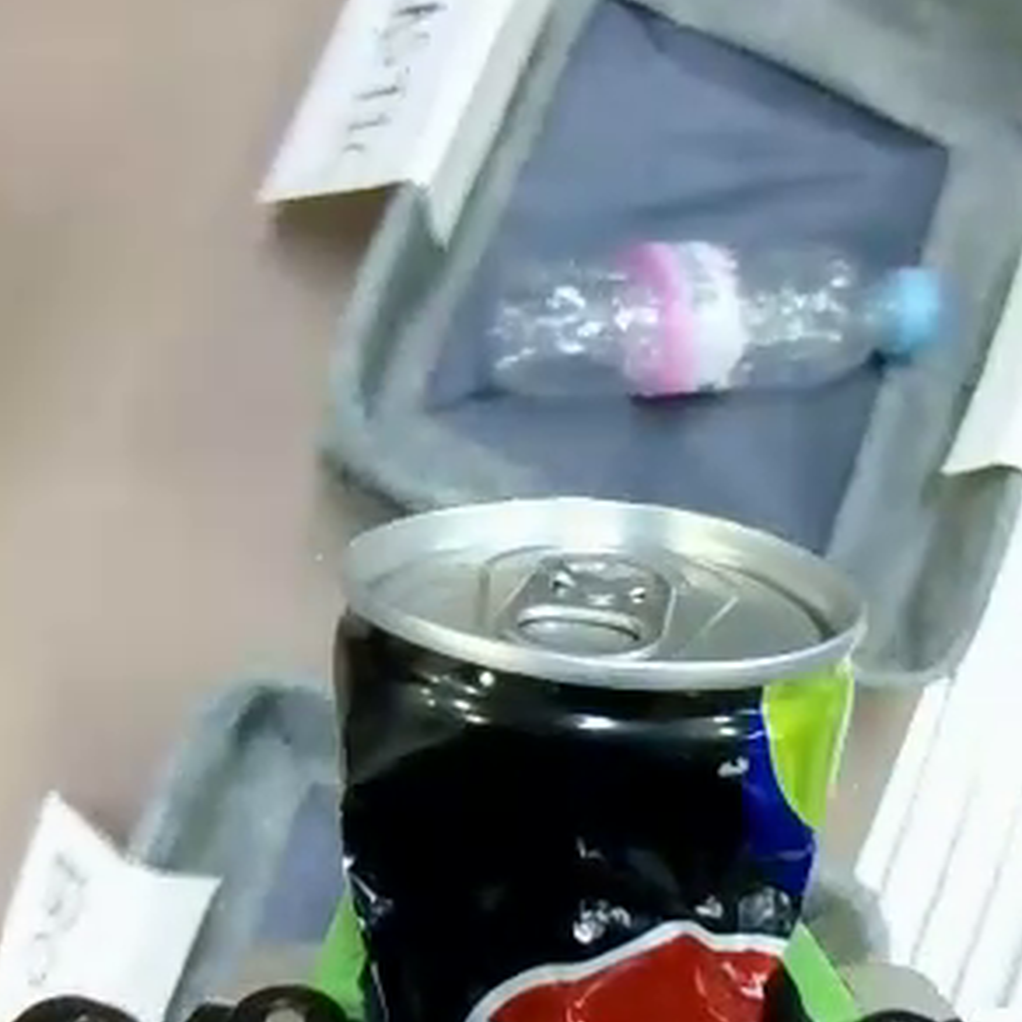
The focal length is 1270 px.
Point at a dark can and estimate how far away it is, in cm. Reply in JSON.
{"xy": [575, 841], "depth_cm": 11.1}
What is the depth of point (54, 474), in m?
0.46
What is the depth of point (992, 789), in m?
0.60
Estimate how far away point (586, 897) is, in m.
0.11
